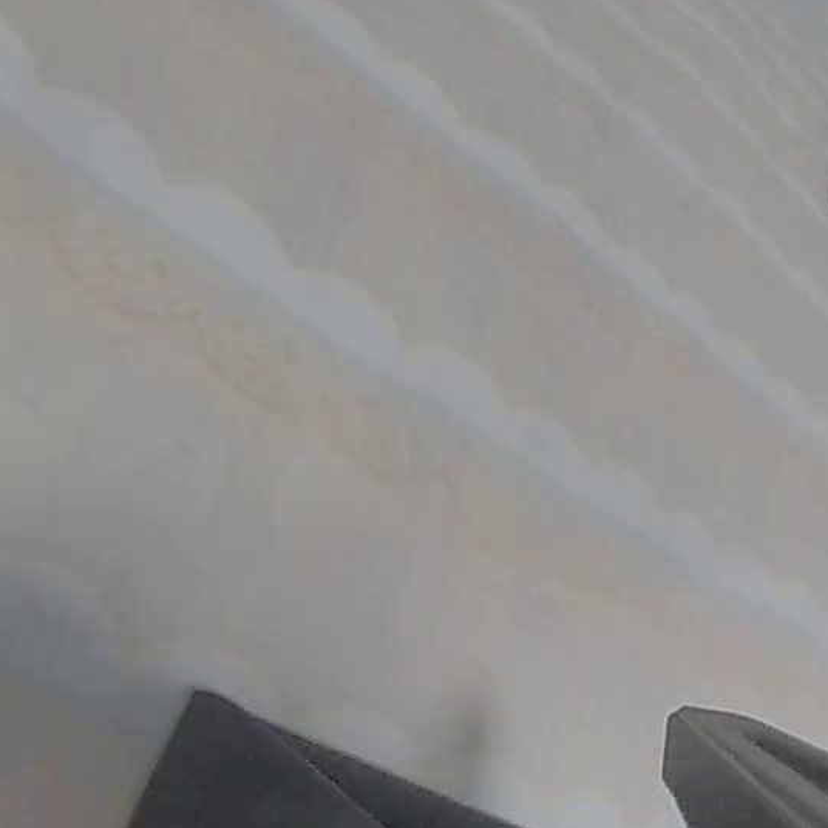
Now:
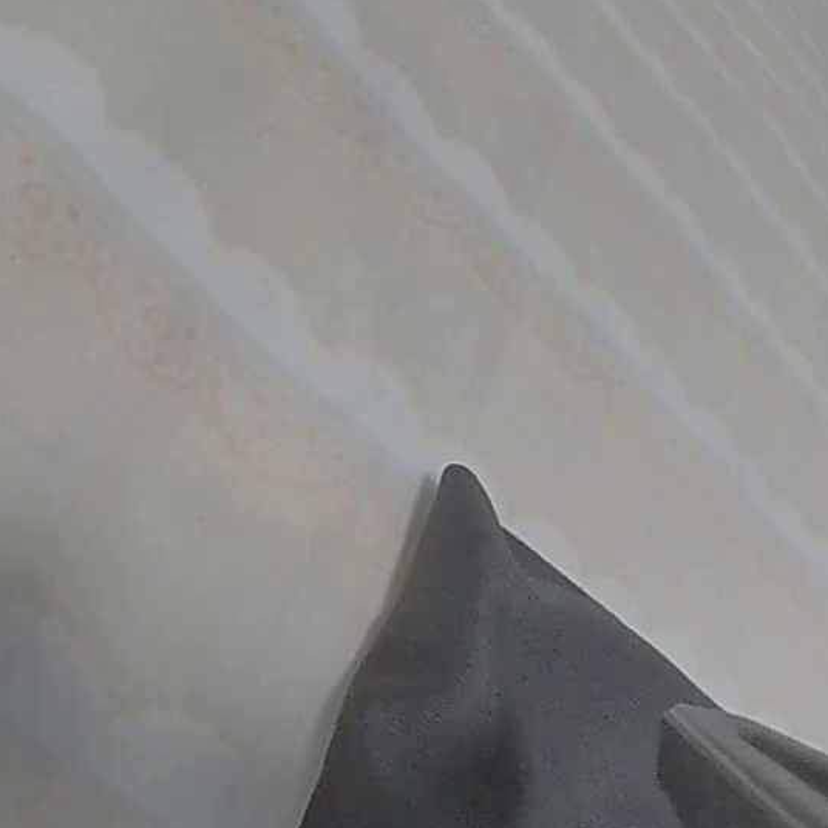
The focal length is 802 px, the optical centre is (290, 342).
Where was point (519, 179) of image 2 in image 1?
[299, 212]
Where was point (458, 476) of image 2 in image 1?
[183, 685]
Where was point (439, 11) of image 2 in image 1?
[175, 4]
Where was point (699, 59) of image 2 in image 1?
[582, 2]
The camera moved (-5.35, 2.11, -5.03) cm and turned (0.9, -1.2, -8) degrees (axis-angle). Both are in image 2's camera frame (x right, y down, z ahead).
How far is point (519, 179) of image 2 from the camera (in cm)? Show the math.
Same point in image 1: (299, 212)
Lens distortion: small
Corrected for the turn = (299, 212) rotated by (-0.9, 1.2, 8) degrees = (333, 228)
Parallax in x = 333 - 519 = -186 px
Pixels from centre = 333 - 290 = 43 px
Depth = (focal length · move right - pixels from centre · move ahead) / parallax = (802 · (-5.35) - 43 · (-5.03)) / (-186) = (-4290.7 - (-216.29)) / (-186) = -4074.41 / (-186) = 21.9 cm
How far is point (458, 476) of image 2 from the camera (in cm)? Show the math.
Same point in image 1: (183, 685)
Lens distortion: too large to triangulate
Estimated depth ≈ 15.9 cm
